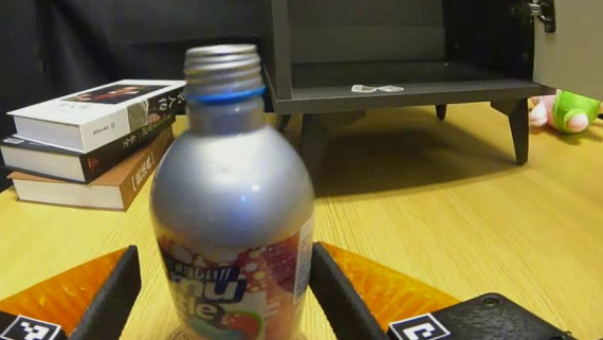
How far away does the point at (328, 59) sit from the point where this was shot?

~55.3 cm

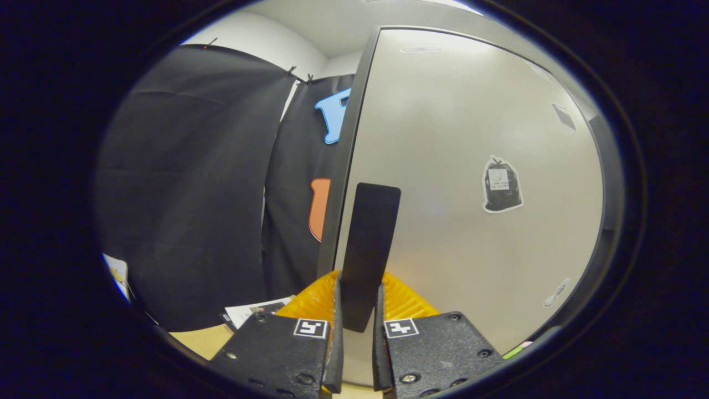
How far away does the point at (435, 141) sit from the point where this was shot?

~13.6 cm

